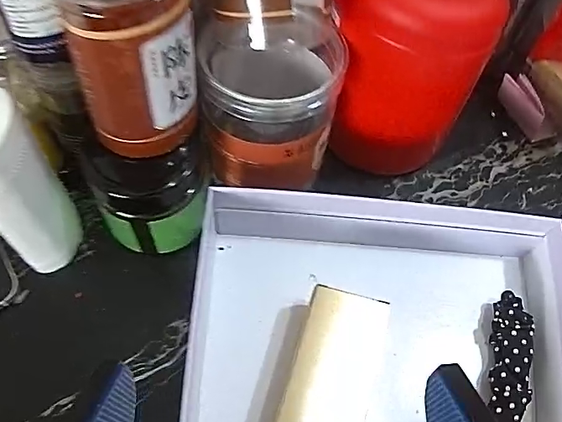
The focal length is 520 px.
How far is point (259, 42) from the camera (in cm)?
23.5
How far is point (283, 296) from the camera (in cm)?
31.8
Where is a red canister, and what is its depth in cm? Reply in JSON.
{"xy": [412, 51], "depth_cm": 25.4}
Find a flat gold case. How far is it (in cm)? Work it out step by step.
Location: (328, 395)
Edge pixels: (289, 373), (371, 397)
Size in pixels = √((371 − 289)² + (397 − 373)²) = 85 px
Real size ≈ 4.5 cm
Distance = focal length × real size / size in pixels = 520 × 4.5 / 85 = 27.5 cm
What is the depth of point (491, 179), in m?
0.371
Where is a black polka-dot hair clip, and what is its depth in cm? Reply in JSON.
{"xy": [512, 349], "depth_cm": 28.6}
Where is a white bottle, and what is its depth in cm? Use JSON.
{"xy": [9, 177], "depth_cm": 22.8}
